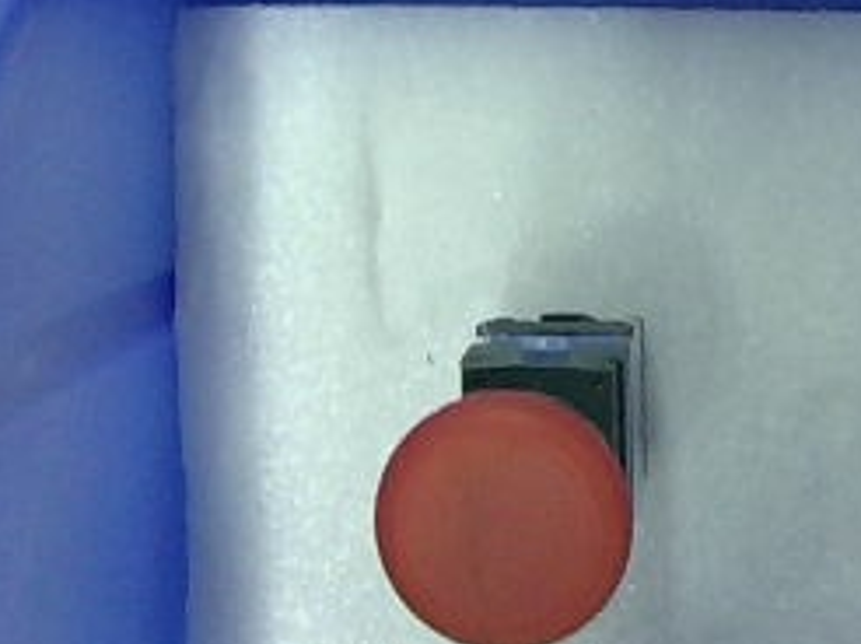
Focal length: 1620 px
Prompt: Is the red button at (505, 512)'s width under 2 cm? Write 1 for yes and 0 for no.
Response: 0

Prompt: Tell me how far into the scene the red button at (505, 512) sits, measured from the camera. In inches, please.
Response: 9.4 in.

